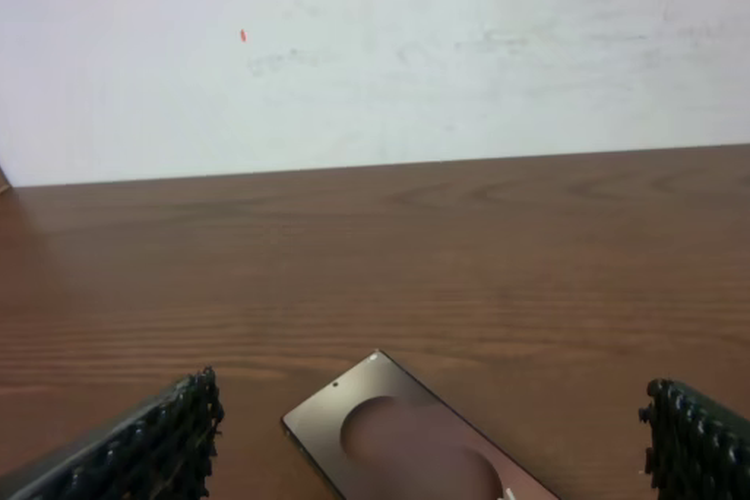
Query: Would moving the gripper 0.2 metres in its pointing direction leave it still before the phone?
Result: No.
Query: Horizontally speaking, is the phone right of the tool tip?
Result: No.
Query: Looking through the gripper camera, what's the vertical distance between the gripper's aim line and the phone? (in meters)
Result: down by 0.143
